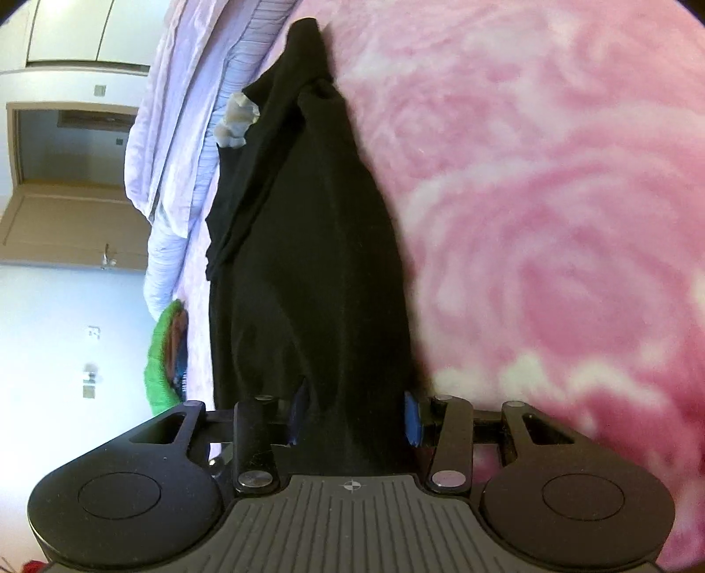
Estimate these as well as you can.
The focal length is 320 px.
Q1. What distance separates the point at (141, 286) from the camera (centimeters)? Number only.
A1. 180.8

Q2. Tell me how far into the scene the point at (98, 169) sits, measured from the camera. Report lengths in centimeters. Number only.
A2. 212.8

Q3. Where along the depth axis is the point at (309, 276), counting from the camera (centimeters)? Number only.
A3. 23.4

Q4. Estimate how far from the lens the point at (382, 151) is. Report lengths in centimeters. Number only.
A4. 19.5

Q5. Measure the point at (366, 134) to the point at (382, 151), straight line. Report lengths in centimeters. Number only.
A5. 2.9

